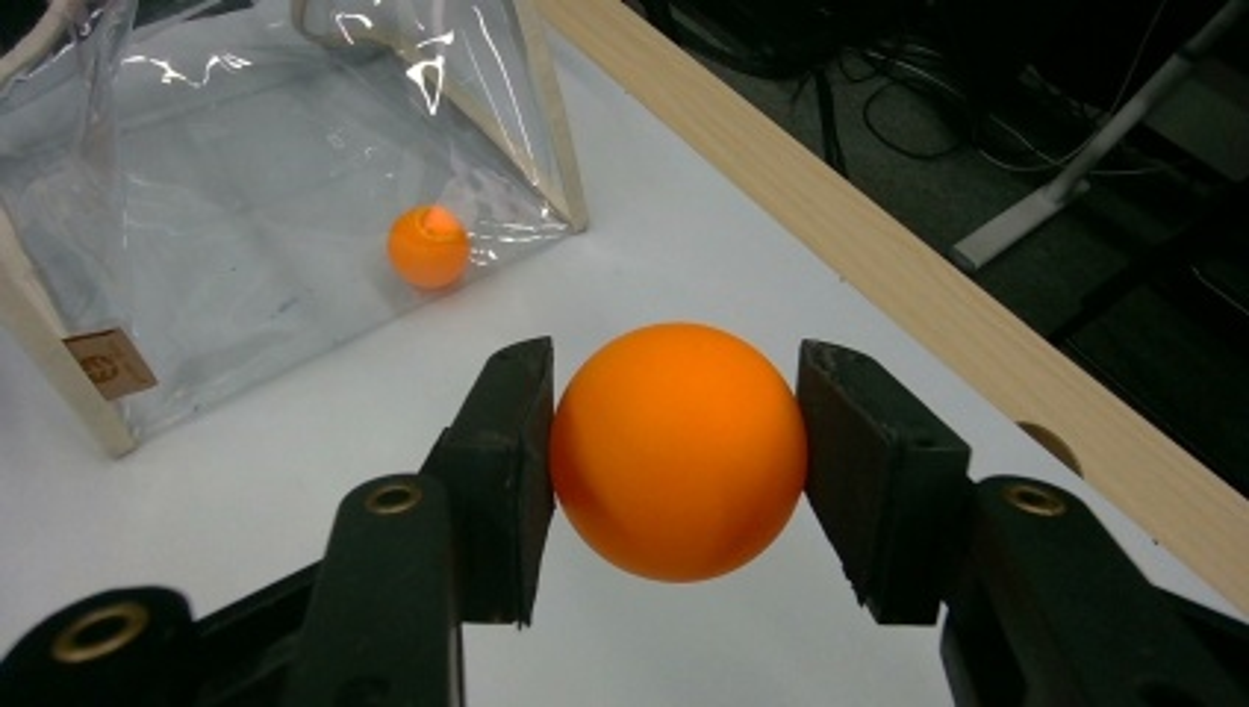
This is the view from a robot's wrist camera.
Query: Sanity check: how long is the tan label seen at (107, 363) really? Answer in a sentence.
Result: Based on the photo, the length of the tan label seen at (107, 363) is estimated at 2.8 centimeters.
